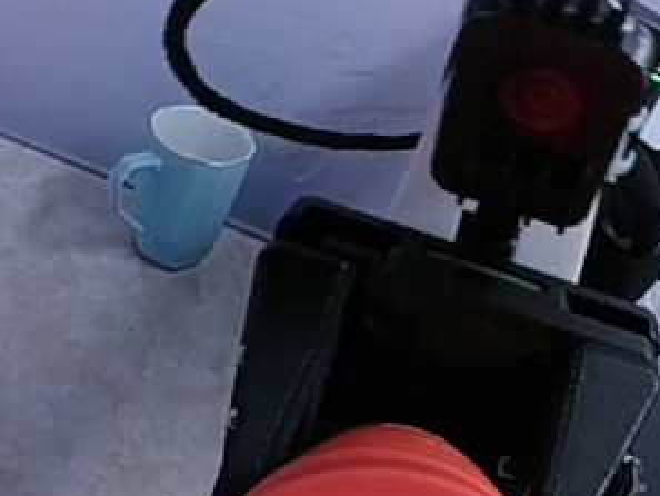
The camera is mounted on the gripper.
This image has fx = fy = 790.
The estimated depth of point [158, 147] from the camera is 0.55 m.
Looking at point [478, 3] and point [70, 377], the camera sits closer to point [478, 3].
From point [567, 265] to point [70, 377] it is 0.39 m.
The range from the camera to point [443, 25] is 0.65 m.
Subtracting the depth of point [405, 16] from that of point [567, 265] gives -0.46 m.
